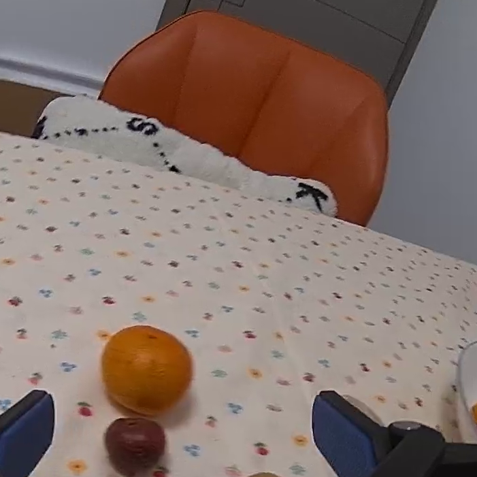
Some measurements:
- Reading the picture as a north-up map, is the small dark-red wrinkled fruit at [135, 442] further north than the round orange at [147, 369]?
- No
- Swinging the camera to the left, is the round orange at [147, 369] lost from view later or earlier than the middle of the current shot?
- Later
